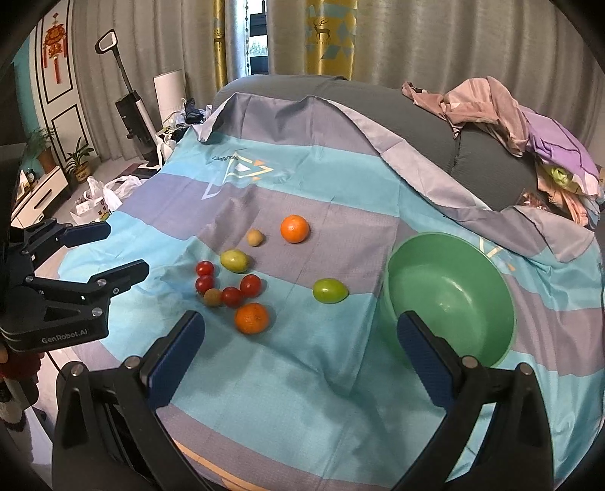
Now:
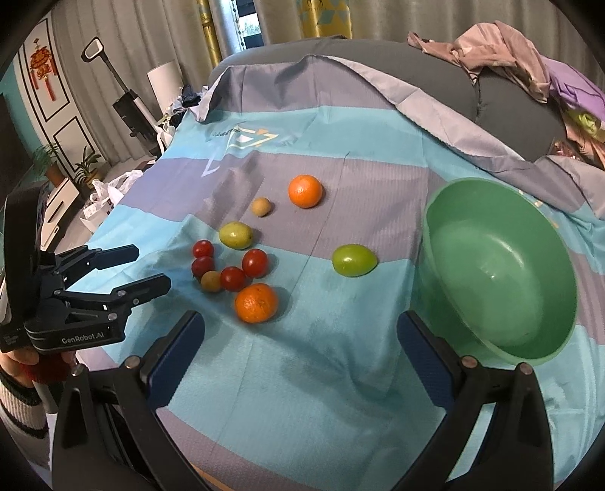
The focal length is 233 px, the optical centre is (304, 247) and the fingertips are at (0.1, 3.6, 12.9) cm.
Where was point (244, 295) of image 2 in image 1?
[244, 311]
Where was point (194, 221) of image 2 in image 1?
[198, 243]
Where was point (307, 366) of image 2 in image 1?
[292, 368]
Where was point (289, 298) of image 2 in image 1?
[276, 315]
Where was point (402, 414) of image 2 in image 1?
[365, 409]
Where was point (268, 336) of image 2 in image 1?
[262, 344]
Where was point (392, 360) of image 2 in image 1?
[355, 367]
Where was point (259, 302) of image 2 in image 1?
[256, 318]
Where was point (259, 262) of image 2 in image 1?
[254, 286]
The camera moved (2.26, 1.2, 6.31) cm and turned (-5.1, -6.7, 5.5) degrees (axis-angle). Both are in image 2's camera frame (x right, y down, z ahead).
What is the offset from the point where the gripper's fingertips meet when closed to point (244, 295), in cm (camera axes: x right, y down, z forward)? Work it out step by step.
Same point in image 1: (244, 311)
Lens distortion: small
Corrected for the turn = (244, 311) rotated by (5.1, 6.7, -5.5) degrees = (278, 292)
Disparity in x = 278 - 244 = 34 px
Pixels from centre = 278 - 304 = -26 px
Depth = (focal length * move right - pixels from centre * move ahead) / disparity = (233 * 2.26 - (-26) * 6.31) / 34 = (526.58 - (-164.06)) / 34 = 690.64 / 34 = 20.3 cm
Right of the camera ~ -5.4 cm
Down from the camera ~ 4.4 cm
Offset = (right, down, depth) - fingertips = (-5.4, 4.4, 20.3) - (0.1, 3.6, 12.9) = (-5.5, 0.8, 7.4) cm
Is that point where the fingertips would close? no
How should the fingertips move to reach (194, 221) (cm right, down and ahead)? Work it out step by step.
Same point in image 1: (198, 243)
Lens distortion: small
Corrected for the turn = (198, 243) rotated by (5.1, 6.7, -5.5) degrees = (228, 231)
Disparity in x = 228 - 194 = 34 px
Pixels from centre = 228 - 304 = -76 px
Depth = (focal length * move right - pixels from centre * move ahead) / disparity = (233 * 2.26 - (-76) * 6.31) / 34 = (526.58 - (-479.56)) / 34 = 1006.14 / 34 = 29.6 cm
Right of the camera ~ -15.2 cm
Down from the camera ~ -3.6 cm
Offset = (right, down, depth) - fingertips = (-15.2, -3.6, 29.6) - (0.1, 3.6, 12.9) = (-15.3, -7.2, 16.7) cm
Is that point where the fingertips would close? no
